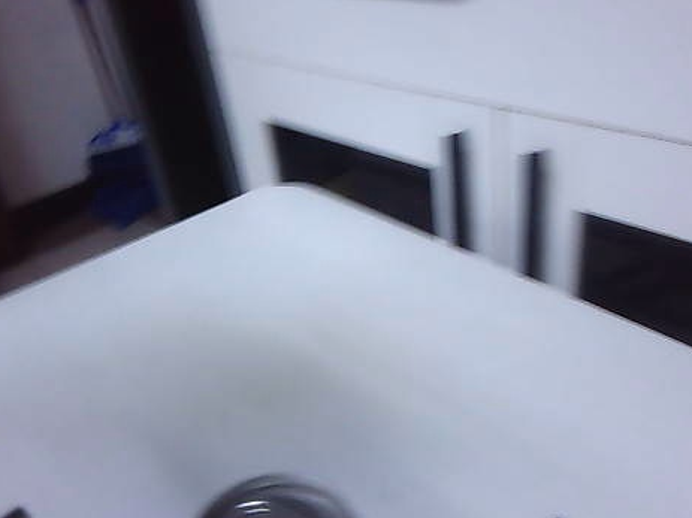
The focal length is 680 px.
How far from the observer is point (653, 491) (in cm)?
35.7

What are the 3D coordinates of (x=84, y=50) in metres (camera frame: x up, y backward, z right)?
(0.712, -2.327, -0.889)

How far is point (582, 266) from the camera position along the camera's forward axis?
552 mm

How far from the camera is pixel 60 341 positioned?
0.53 metres

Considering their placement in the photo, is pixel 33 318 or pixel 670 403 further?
pixel 33 318

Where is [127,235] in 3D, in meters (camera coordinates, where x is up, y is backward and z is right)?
(0.084, -2.402, -0.768)

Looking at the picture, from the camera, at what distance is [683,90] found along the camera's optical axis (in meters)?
0.43

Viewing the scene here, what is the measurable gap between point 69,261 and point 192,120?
745 millimetres

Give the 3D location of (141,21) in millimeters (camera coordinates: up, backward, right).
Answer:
(604, -1738, -520)

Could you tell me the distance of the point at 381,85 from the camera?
0.63m

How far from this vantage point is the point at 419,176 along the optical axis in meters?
0.65

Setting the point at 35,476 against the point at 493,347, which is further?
the point at 493,347

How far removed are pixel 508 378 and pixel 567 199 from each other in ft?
0.56

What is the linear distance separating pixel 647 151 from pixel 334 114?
329 mm

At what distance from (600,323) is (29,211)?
7.640ft

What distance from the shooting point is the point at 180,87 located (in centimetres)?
185.4

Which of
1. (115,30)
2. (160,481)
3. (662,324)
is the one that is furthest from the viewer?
(115,30)

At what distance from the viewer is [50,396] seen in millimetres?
474

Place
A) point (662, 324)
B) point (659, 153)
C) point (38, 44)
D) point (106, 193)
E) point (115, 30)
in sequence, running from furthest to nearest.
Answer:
point (106, 193), point (38, 44), point (115, 30), point (662, 324), point (659, 153)

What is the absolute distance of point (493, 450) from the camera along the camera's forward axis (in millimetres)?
392

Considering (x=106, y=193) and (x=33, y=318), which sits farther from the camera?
(x=106, y=193)

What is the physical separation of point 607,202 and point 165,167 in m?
1.61

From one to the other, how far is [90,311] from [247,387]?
0.18 metres
